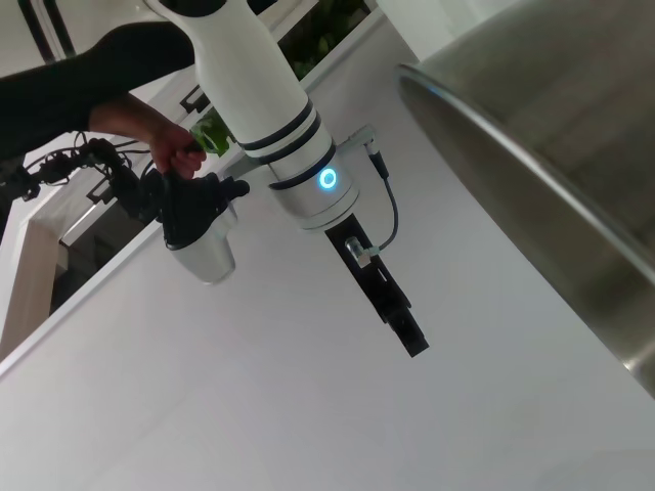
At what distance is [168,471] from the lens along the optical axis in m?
0.744

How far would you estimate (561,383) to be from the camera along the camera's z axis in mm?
584

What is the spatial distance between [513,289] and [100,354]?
582mm

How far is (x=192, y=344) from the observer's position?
2.689ft

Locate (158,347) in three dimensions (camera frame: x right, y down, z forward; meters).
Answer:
(-0.220, 0.135, 0.849)

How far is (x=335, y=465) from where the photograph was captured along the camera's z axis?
25.51 inches

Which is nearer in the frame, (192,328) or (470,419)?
(470,419)

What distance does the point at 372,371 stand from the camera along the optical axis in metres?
0.679

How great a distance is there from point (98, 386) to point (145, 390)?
9.1 cm

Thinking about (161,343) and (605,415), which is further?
(161,343)

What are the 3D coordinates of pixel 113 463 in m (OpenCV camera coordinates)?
(-0.260, 0.271, 0.788)

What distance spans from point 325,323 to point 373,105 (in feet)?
1.084

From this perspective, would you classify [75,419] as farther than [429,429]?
Yes

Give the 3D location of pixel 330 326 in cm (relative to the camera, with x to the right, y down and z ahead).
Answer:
(1.1, 9.3, 73.2)

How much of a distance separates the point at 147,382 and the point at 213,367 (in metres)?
0.105

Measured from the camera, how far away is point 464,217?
2.353 feet

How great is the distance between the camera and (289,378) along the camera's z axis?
28.49 inches

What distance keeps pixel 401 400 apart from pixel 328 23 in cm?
87.8

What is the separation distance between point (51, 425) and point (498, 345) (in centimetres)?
62.3

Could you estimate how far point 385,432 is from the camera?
2.099ft

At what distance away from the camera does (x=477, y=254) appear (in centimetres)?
68.6
